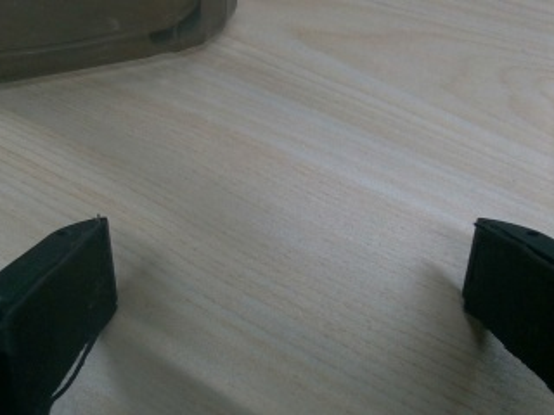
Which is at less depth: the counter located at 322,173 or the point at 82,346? The point at 82,346
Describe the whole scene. A pale surface with a wood-grain pattern fills most of the view. Dark gripper fingers reach in from the left and right edges, casting soft shadows, and the space between them is empty. Part of a grayish-brown object with a rounded corner is at the top left.
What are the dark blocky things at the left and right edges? Gripper fingers
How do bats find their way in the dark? Many bats use echolocation, making sounds and listening for the echoes.
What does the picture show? Two dark gripper fingers are held open over a pale wood-grain surface, with part of a grayish-brown object at the top left.
